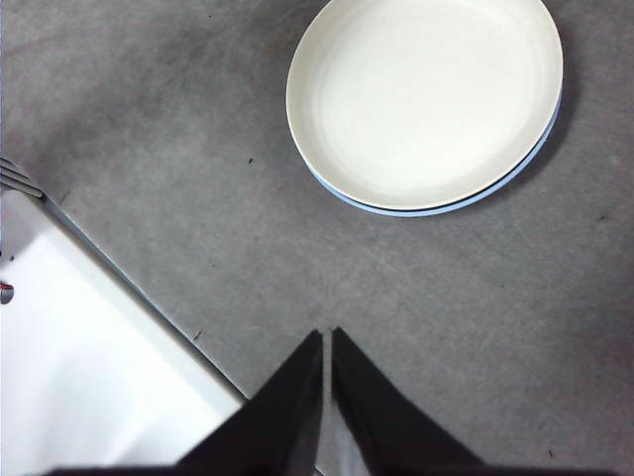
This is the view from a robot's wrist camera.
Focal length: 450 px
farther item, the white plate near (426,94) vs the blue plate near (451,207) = the white plate
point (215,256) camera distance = 385 mm
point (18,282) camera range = 444 mm
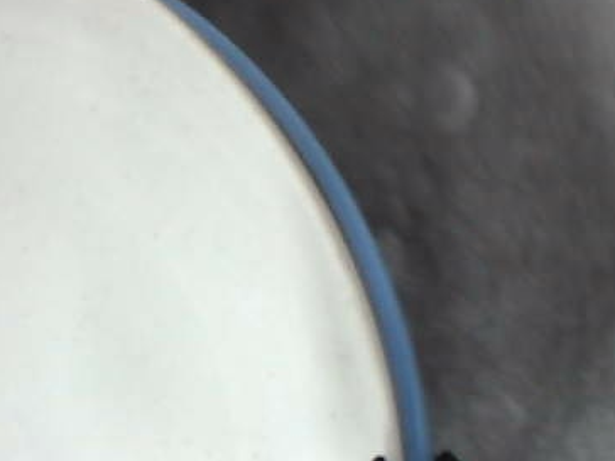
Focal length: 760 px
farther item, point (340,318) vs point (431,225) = point (431,225)
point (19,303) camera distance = 178 mm
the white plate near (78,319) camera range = 172 mm
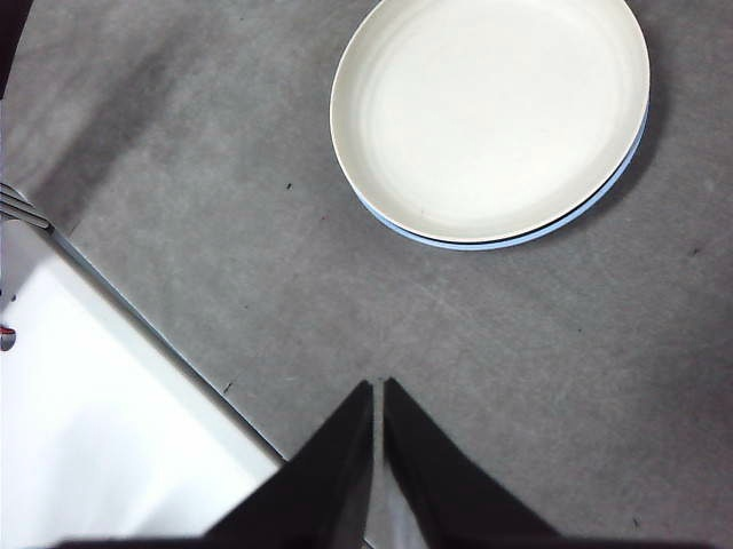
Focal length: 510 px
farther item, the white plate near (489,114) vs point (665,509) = the white plate near (489,114)
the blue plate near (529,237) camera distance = 309 mm
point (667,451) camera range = 277 mm
